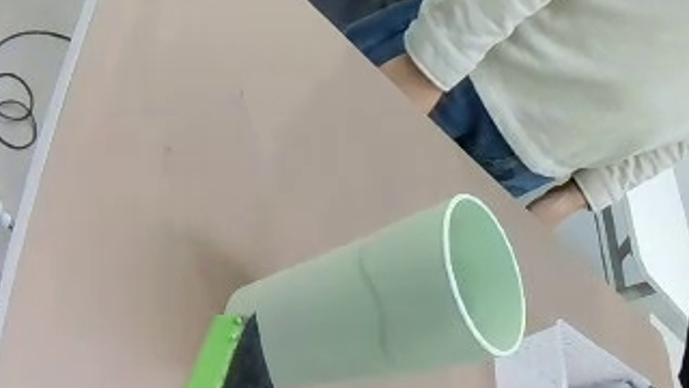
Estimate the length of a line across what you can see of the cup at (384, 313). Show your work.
True span ≈ 7.6 cm
Opposite edges: (354, 243), (411, 373)
Apparent span = sqrt((411 - 354)^2 + (373 - 243)^2) = 142 px
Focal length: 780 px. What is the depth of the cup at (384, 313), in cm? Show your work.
Distance from the camera = focal length * true span / apparent span = 780 * 7.6 / 142 = 41.7 cm
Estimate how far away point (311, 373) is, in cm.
41.9
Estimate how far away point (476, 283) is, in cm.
44.0
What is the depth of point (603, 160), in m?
0.991
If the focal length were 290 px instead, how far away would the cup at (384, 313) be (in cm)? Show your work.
Distance from the camera = focal length * true span / apparent span = 290 * 7.6 / 142 = 15.5 cm
